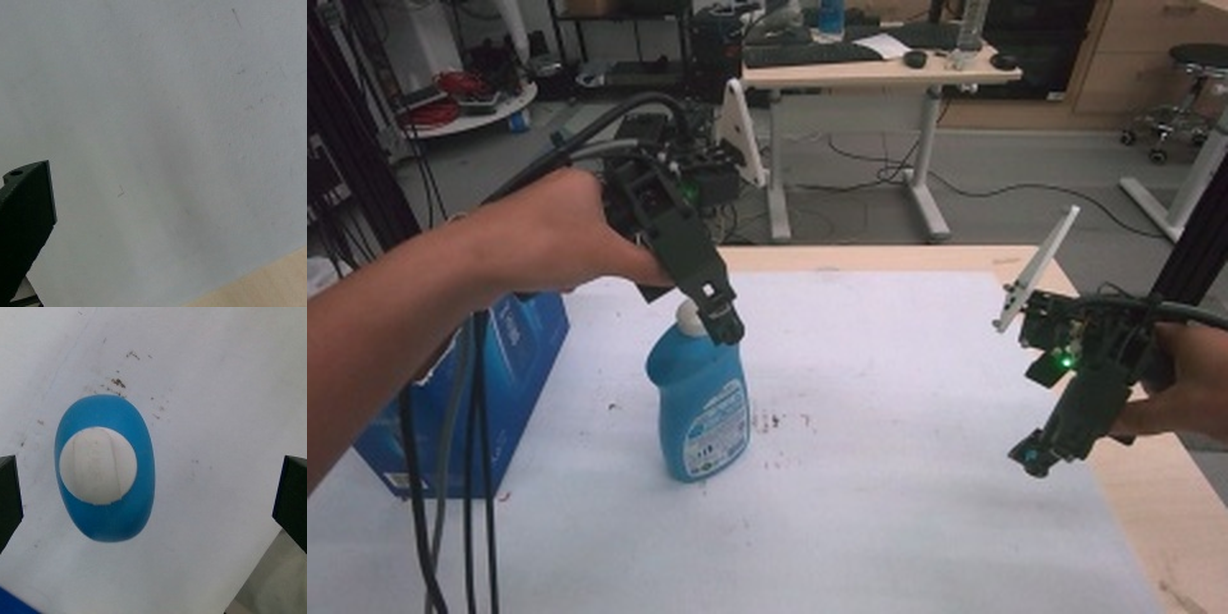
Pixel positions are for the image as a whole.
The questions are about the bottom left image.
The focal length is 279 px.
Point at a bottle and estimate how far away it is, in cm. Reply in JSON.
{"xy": [105, 476], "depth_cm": 10.8}
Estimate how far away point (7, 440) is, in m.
0.306
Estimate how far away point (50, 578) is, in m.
0.315
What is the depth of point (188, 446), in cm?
30.1
